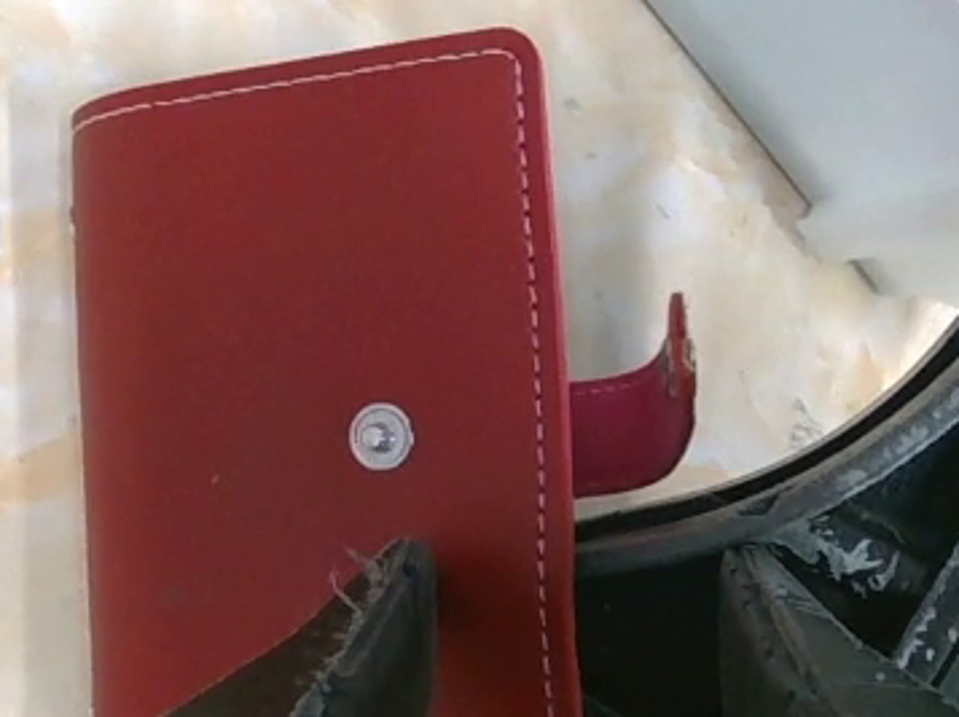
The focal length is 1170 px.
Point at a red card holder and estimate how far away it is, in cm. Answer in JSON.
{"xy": [315, 232], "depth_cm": 15.1}
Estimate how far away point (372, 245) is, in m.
0.150
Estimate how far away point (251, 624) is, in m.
0.154
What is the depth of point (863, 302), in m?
0.297
